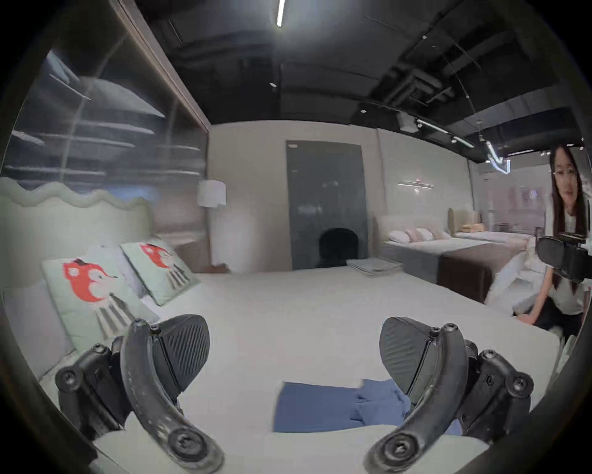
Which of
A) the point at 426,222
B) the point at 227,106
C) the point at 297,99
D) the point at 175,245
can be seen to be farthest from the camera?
the point at 426,222

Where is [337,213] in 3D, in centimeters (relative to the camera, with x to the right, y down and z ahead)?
(70.7, -40.7, 297.6)

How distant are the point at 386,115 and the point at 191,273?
4.453 meters

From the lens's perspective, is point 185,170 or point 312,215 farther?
point 312,215

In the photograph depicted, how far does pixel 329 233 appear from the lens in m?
2.127

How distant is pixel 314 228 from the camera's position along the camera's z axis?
2.948 metres

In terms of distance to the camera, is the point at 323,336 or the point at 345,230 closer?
the point at 323,336

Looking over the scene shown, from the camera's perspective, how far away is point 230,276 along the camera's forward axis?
1.209 meters

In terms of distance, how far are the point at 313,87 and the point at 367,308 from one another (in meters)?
2.691

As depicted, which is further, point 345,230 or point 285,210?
point 285,210

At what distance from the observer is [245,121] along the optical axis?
104.66 inches

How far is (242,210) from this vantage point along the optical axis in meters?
2.769

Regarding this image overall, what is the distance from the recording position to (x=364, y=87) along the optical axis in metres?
1.773

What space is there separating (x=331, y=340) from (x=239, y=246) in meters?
2.551

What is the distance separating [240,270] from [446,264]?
292.8 cm

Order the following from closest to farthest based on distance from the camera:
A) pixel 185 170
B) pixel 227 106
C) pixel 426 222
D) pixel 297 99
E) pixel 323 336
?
1. pixel 323 336
2. pixel 185 170
3. pixel 297 99
4. pixel 227 106
5. pixel 426 222

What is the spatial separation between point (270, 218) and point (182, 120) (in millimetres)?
2024

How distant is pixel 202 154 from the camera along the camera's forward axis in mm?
2434

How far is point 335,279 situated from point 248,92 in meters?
3.653

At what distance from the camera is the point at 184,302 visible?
73.5cm

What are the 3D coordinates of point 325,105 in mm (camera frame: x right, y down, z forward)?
(473, -2139, 2320)

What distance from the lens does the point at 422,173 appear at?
3.101 m

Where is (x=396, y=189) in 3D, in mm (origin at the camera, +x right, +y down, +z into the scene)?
(1983, -927, 3057)
